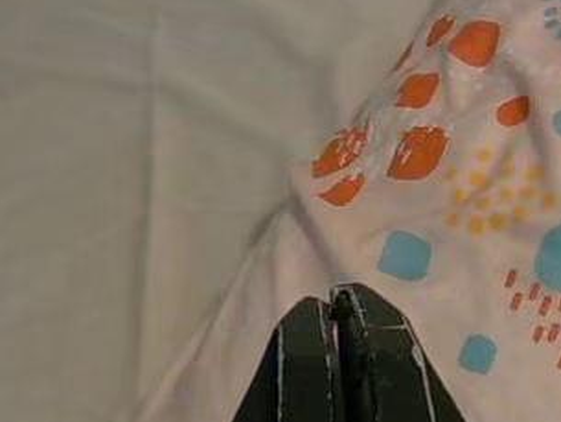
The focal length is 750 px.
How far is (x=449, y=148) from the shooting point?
371 millimetres

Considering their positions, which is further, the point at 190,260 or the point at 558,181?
the point at 190,260

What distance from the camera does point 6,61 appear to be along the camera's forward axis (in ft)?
2.414

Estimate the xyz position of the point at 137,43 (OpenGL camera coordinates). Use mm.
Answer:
(-133, 155, -708)

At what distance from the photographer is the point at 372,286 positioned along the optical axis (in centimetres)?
33.6

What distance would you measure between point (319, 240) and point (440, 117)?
0.092m

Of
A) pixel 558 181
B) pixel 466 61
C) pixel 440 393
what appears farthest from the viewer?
pixel 466 61

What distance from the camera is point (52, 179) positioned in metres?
0.620

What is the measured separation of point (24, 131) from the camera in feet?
2.183

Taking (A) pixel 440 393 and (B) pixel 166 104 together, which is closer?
(A) pixel 440 393

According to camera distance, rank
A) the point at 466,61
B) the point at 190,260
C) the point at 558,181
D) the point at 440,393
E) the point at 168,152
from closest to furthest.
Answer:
the point at 440,393 → the point at 558,181 → the point at 466,61 → the point at 190,260 → the point at 168,152

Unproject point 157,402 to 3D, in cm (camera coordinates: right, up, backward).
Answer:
(-6.3, -9.8, -38.4)

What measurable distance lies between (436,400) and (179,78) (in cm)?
60.8

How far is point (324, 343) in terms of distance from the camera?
8.9 cm

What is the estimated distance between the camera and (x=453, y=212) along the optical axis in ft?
1.128

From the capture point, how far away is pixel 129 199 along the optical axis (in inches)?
23.04

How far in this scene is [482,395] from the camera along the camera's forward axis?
293mm

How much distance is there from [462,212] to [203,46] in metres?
0.400

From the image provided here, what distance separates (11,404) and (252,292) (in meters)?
0.221

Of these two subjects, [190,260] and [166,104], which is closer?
[190,260]

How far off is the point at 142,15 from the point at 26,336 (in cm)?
34.8

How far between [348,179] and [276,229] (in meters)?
0.046

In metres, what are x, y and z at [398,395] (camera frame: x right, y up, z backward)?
(0.012, -0.019, -0.077)
